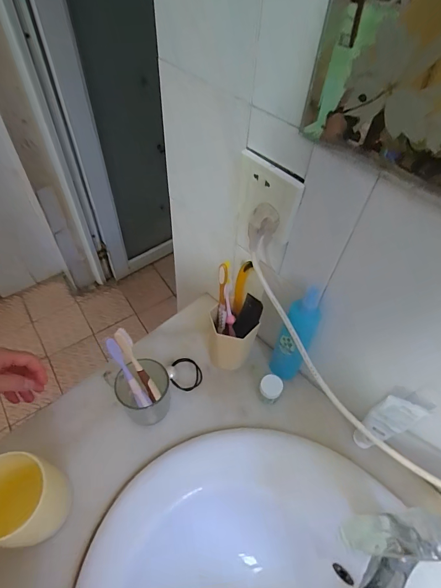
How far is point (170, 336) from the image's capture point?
0.616m

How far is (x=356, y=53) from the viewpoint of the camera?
10.62 inches

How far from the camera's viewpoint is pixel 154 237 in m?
1.721

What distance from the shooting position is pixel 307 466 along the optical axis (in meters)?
0.493

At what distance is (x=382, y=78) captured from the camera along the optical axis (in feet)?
0.890

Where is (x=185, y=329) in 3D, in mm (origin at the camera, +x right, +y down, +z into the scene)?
(-62, 63, 629)

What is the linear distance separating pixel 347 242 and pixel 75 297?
4.786 ft

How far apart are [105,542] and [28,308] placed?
133.9 cm

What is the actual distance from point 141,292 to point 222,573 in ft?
4.100

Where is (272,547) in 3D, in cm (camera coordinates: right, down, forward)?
(7.2, 34.8, 48.6)

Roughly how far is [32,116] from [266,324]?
97.7cm

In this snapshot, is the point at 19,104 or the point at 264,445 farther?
the point at 19,104

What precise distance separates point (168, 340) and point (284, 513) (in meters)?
0.310

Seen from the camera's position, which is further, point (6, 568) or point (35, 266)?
point (35, 266)

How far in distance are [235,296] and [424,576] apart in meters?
0.454

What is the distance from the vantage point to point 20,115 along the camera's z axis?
1.025 meters

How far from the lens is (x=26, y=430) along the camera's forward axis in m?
0.511

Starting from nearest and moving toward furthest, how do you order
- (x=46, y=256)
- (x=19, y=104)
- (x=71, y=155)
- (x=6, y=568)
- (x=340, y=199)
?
(x=340, y=199), (x=6, y=568), (x=19, y=104), (x=71, y=155), (x=46, y=256)

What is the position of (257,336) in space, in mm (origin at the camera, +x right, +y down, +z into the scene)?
(63, 71, 595)

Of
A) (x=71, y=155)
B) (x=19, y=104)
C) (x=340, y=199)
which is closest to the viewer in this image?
(x=340, y=199)

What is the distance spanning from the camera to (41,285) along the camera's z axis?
1.622 metres

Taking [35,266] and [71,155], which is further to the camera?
[35,266]

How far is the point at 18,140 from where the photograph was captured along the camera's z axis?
110.4 centimetres
